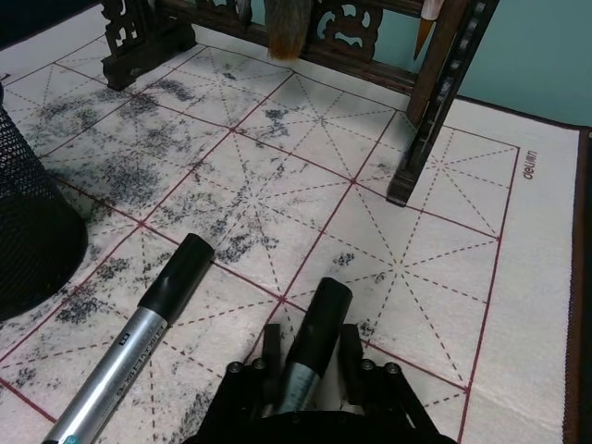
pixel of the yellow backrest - no yellow backrest visible
